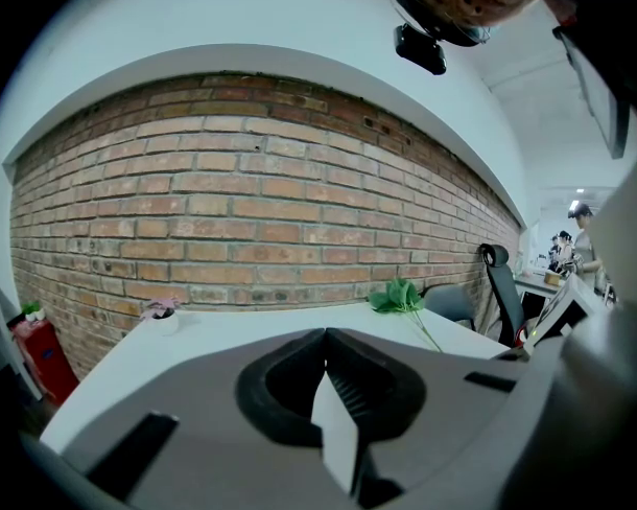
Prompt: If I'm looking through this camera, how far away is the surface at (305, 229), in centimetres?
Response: 41.4 cm

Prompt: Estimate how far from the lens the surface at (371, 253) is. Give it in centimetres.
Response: 48.5 cm

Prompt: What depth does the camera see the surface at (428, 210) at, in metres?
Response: 0.547 m

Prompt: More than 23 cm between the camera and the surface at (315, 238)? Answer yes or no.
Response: yes

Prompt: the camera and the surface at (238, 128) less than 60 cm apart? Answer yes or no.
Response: yes

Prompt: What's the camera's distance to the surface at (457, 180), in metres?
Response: 0.598 m

